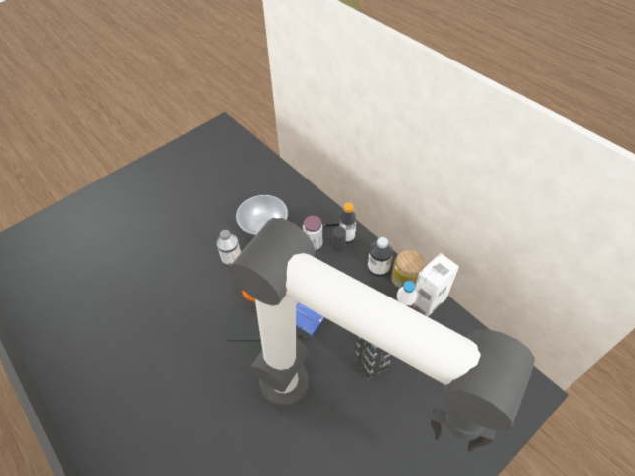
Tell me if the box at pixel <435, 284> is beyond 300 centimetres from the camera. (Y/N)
N

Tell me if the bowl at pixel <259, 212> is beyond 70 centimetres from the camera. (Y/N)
Y

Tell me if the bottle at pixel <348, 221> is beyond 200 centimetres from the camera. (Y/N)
N

